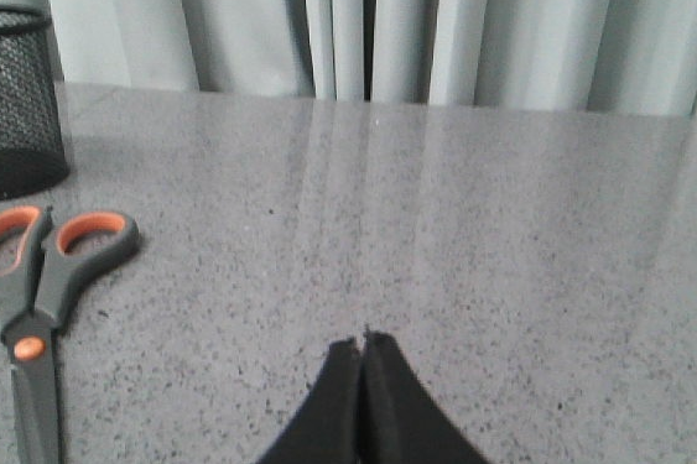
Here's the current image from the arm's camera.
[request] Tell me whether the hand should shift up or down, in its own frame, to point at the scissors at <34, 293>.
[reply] down
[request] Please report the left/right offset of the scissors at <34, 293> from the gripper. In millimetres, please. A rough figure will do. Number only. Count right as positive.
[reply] -141
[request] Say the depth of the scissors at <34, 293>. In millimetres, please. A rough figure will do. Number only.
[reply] 264
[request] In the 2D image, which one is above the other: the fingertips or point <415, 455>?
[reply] the fingertips
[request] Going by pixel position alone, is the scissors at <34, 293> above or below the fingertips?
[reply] above
